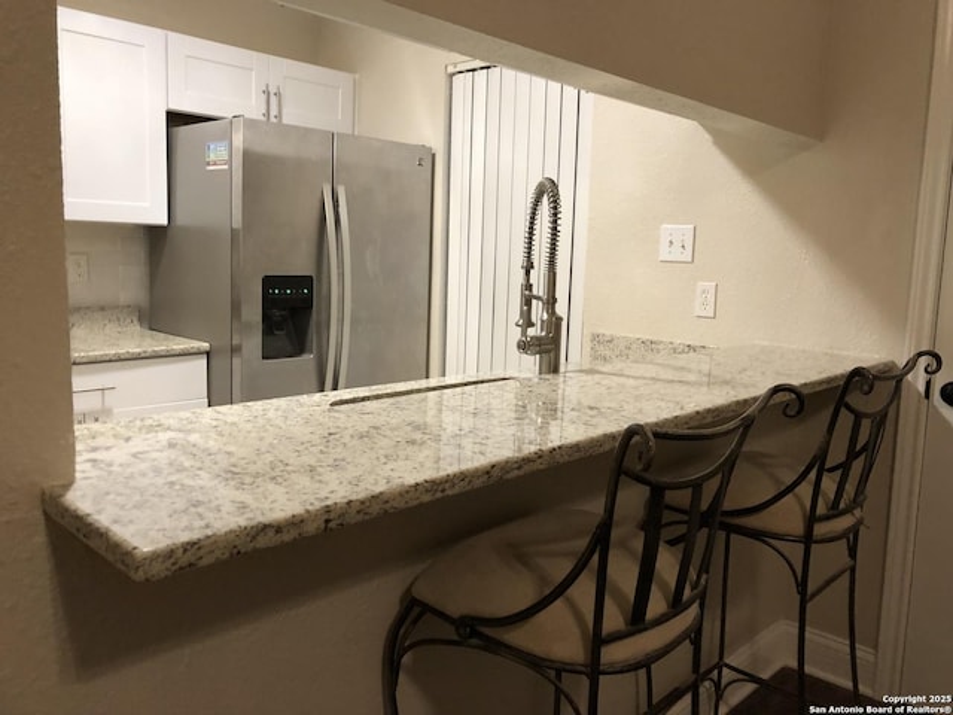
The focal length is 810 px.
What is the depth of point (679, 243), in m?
2.619
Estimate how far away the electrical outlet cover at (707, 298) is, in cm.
258.0
